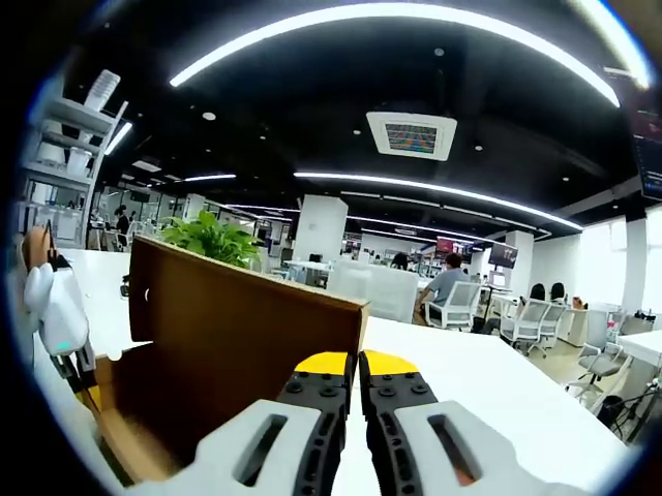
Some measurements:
Need depth of the point at (516, 208) from the camera.
=> Around 11 feet
Need depth of the point at (440, 320) from the camera.
=> Around 8 feet
Need depth of the point at (421, 243) from the camera.
=> Around 15 feet
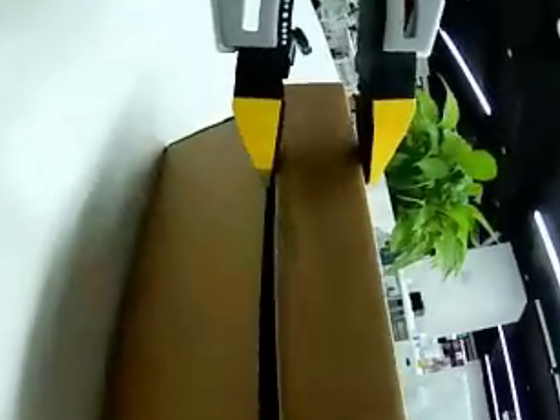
Need depth of the point at (553, 75) from the camera.
=> Around 9 feet
Need depth of the point at (418, 176) from the camera.
=> Around 2 feet
Need depth of the point at (517, 378) from the camera.
=> Around 13 feet
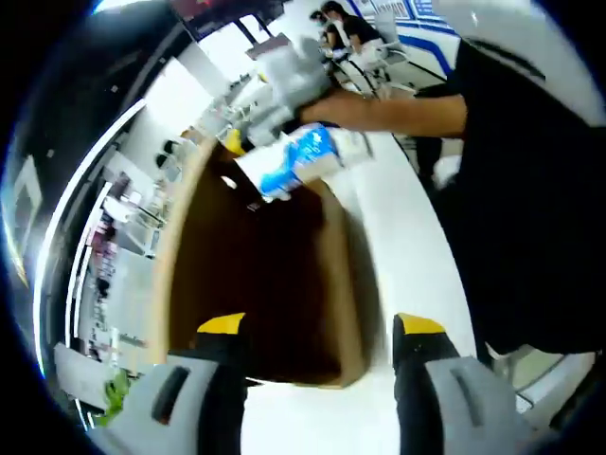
Need depth of the point at (367, 312) from the camera.
=> Around 1 foot
Need depth of the point at (178, 126) from the camera.
=> Around 9 feet
Need depth of the point at (195, 78) from the camera.
=> Around 8 feet
